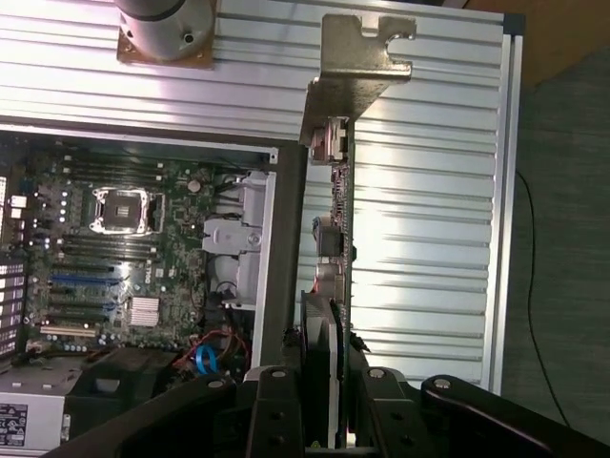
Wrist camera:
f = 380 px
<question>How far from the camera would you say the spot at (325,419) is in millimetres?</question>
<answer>119</answer>
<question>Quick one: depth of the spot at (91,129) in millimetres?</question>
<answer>465</answer>
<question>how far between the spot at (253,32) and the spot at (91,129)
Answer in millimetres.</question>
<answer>338</answer>
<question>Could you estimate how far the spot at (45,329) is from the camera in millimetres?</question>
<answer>591</answer>
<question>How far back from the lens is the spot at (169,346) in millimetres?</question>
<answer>605</answer>
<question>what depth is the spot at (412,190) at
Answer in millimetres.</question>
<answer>658</answer>
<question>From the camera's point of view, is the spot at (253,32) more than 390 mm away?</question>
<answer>Yes.</answer>
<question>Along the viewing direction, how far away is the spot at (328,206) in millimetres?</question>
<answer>644</answer>
